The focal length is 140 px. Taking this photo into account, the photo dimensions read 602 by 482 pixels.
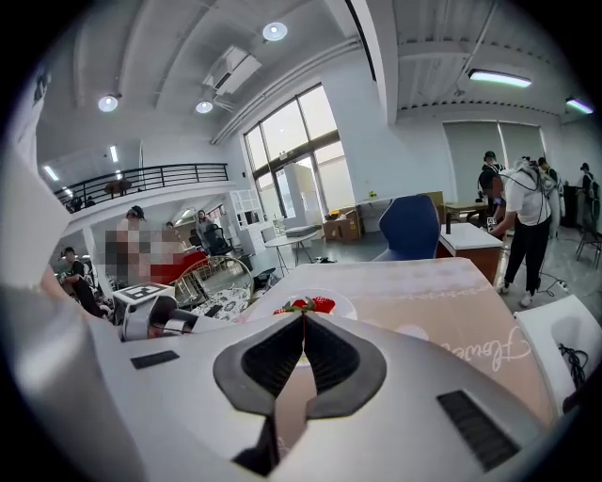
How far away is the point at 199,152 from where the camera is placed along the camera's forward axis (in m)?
4.122

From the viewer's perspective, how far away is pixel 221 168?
4864mm

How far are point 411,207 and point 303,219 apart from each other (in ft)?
7.910

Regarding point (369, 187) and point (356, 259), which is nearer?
point (356, 259)

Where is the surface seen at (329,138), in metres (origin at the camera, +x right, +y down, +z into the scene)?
(0.695, -2.762, 3.319)

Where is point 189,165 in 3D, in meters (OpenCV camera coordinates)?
(-4.068, -2.690, 3.866)

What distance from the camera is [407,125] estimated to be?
211.3 cm

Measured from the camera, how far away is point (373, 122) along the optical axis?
2.454m

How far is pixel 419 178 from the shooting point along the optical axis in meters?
2.377

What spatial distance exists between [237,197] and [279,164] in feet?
5.801

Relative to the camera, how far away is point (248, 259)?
265.4cm

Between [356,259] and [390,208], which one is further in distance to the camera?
[356,259]

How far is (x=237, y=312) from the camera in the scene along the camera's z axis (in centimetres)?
62.3

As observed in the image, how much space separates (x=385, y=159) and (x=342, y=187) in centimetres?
130.4

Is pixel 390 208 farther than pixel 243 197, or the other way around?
pixel 243 197

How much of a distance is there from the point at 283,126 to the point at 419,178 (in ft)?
13.598

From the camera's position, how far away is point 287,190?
4.448 metres
